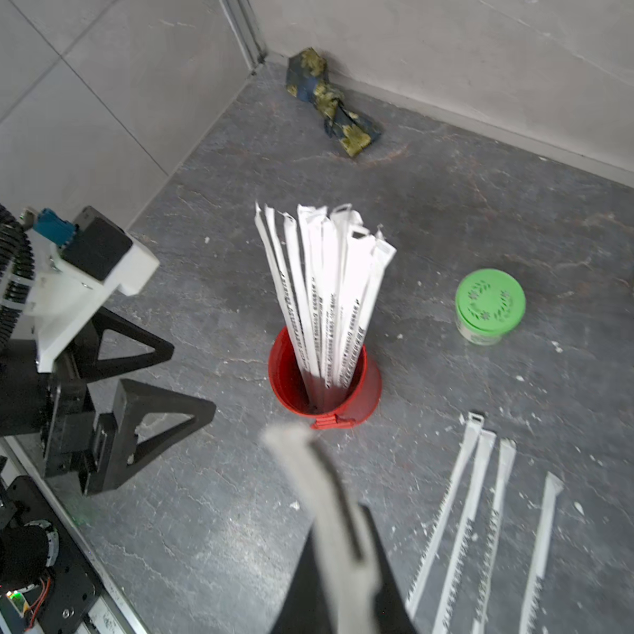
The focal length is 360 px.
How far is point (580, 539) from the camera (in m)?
0.330
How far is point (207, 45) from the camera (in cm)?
62.9
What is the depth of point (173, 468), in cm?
44.2
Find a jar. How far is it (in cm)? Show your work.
Position in the image: (491, 301)
Endpoints: (455, 307), (525, 307)
Apparent span = 525 - 455 = 70 px
Physical span ≈ 6.8 cm
Depth = focal length · physical span / apparent span = 360 · 6.8 / 70 = 35.0 cm
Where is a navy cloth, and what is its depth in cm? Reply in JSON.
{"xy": [332, 103], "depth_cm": 52.2}
